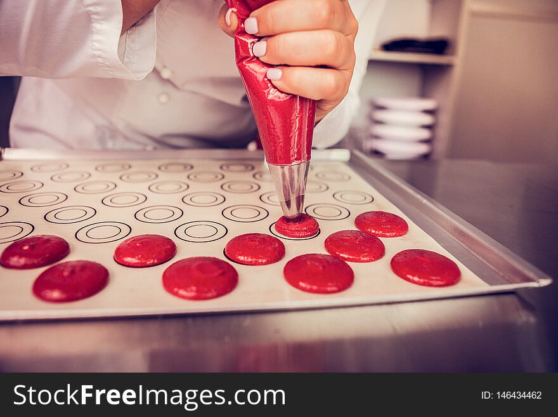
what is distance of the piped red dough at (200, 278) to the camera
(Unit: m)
0.311 meters
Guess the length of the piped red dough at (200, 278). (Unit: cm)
4.3 centimeters
